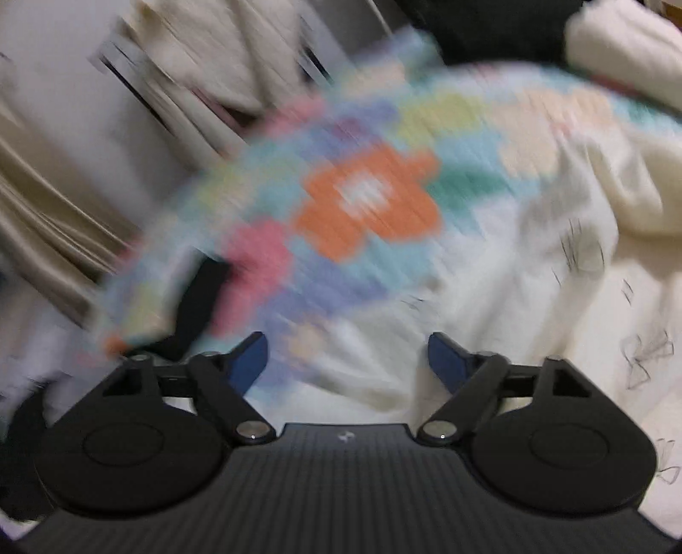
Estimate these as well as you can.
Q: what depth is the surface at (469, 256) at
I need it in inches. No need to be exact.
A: Looks like 9 inches.
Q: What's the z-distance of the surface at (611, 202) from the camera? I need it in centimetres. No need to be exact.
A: I'd say 17 centimetres.
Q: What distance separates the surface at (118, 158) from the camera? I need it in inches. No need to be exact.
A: It's 42 inches away.
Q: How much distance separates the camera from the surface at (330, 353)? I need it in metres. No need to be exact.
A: Around 0.24 metres.
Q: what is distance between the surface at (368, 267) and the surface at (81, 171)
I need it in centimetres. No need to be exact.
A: Just about 147 centimetres.
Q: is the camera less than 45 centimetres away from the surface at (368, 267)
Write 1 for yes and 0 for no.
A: 1
